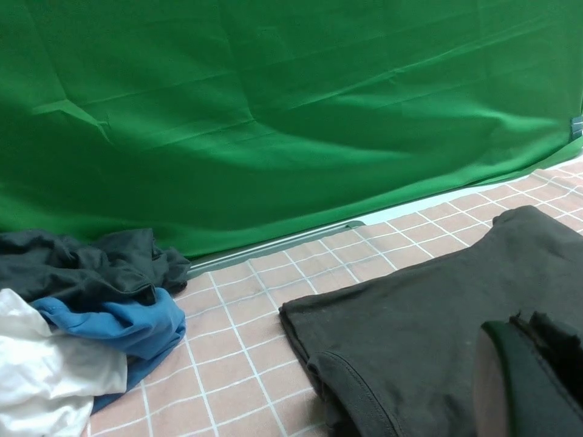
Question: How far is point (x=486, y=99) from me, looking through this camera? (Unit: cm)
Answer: 75.6 centimeters or so.

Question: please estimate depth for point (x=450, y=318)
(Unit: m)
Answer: Looks like 0.515 meters.

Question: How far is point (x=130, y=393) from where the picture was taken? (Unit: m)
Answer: 0.494 meters or so.

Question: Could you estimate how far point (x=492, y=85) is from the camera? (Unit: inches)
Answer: The camera is 29.6 inches from point (x=492, y=85).

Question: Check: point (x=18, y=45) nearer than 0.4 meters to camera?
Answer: No.

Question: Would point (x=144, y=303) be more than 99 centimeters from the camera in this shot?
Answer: No.

